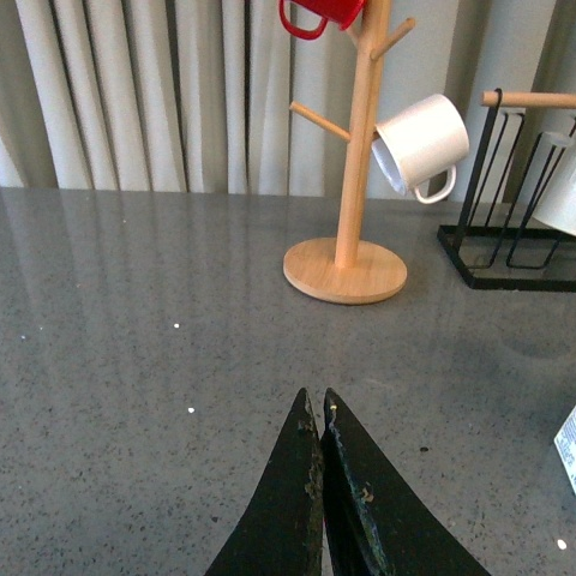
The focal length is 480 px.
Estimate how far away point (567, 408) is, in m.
0.345
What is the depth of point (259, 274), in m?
0.502
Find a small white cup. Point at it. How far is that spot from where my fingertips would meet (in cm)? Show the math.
Where the fingertips would meet: pixel (306, 396), depth ≈ 10.2 cm
Small white cup: pixel (423, 143), depth ≈ 40.7 cm
Ahead = object depth - fingertip depth = 40.7 - 10.2 = 30.5 cm
Right of the fingertips ≈ 12.7 cm
Down from the fingertips ≈ -15.1 cm
Total distance = √(ahead² + right² + down²) = √(30.5² + 12.7² + (-15.1)²) = 36.3 cm
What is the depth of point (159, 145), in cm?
66.2
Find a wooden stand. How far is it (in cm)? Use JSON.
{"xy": [342, 269], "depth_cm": 48.6}
